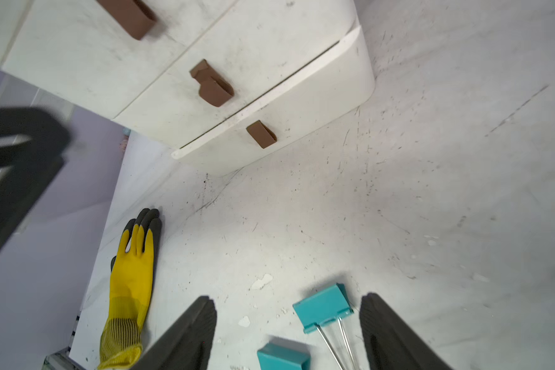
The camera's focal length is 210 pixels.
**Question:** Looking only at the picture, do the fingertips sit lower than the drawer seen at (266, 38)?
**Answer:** Yes.

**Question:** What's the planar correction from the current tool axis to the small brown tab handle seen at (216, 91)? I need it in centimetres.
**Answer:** You'd move 6.9 centimetres left and 7.2 centimetres up.

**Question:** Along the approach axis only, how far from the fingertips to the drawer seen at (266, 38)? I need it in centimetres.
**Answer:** 15.5 centimetres.

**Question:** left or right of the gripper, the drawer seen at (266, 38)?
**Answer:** Easy: left.

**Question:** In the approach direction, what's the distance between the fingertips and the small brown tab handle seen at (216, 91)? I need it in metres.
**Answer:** Looks like 0.161 metres.

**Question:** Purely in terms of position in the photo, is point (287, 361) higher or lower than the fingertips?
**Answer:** In the photo, point (287, 361) appears lower than the fingertips.

